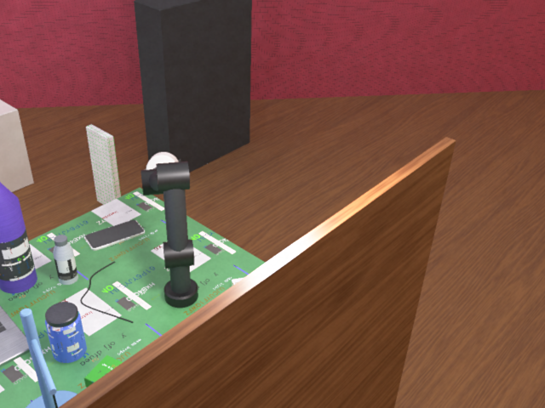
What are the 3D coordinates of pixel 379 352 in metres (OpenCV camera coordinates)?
(0.221, 0.307, 1.261)

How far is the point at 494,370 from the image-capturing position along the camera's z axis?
2342mm

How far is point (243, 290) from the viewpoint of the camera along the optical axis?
0.760 metres

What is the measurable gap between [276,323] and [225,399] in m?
0.121

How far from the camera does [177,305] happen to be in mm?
1471

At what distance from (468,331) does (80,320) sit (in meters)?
1.729

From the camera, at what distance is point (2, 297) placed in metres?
1.491

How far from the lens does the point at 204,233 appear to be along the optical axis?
1726mm

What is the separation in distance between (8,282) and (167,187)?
48.9 cm

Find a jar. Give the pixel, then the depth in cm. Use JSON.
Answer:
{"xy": [65, 331], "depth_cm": 127.7}

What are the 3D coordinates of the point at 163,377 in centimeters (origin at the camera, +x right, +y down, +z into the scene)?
(-12.3, 19.5, 69.5)

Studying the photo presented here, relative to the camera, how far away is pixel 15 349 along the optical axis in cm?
134.5

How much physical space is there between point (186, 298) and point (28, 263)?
1.279 feet

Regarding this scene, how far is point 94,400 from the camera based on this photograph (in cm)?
62.0

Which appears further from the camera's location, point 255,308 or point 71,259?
point 71,259

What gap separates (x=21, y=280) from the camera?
1493mm

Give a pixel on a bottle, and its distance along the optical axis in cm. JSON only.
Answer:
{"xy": [6, 235], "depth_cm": 141.1}
